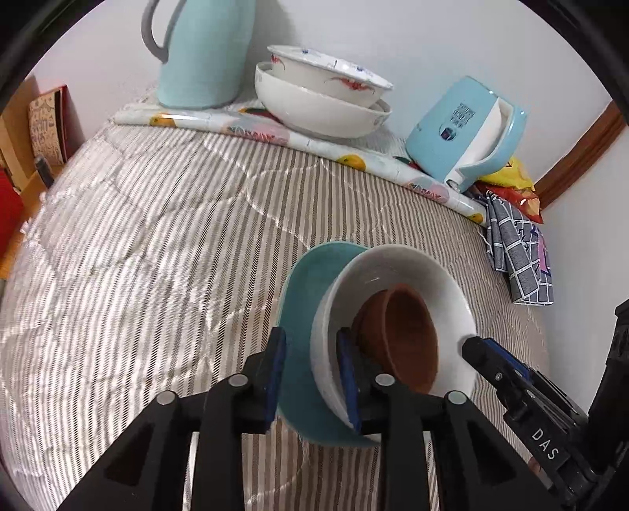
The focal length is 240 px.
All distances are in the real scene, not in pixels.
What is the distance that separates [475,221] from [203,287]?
42.2 centimetres

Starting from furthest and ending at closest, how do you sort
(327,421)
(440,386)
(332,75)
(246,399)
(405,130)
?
(405,130), (332,75), (440,386), (327,421), (246,399)

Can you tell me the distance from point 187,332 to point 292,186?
0.174m

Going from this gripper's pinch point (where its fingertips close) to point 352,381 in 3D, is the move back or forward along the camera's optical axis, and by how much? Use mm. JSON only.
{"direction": "back", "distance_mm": 50}

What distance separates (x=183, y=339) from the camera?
0.150m

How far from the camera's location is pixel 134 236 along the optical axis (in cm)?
16.5

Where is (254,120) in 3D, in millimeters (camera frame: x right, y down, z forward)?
(-68, -186, 244)

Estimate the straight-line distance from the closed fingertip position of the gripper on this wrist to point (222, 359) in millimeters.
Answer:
70

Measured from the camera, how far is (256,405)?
0.230 feet

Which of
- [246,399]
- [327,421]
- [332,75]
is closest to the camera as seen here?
[246,399]

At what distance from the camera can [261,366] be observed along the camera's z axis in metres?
0.087

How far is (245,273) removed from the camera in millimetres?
186

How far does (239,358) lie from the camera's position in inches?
6.19

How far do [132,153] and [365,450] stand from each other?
0.373 metres

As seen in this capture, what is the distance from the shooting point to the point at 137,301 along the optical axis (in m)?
0.147

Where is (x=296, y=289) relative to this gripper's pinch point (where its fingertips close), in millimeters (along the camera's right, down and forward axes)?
(-9, -25, 23)

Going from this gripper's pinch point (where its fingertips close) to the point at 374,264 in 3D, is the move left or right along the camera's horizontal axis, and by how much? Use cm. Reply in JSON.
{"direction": "right", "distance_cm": 4.0}

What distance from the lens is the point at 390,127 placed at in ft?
1.318

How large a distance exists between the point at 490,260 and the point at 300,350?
1.211 ft

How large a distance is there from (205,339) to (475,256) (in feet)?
1.236

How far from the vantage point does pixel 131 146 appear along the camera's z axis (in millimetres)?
196

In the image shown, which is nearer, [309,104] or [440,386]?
[440,386]

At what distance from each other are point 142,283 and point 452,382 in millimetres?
240

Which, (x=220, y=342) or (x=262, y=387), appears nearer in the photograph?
(x=262, y=387)

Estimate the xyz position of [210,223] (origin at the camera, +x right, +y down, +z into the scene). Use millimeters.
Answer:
(-87, -44, 194)

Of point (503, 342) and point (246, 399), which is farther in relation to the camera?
point (503, 342)

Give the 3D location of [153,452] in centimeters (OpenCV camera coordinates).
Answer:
(-4.3, 4.8, 4.1)
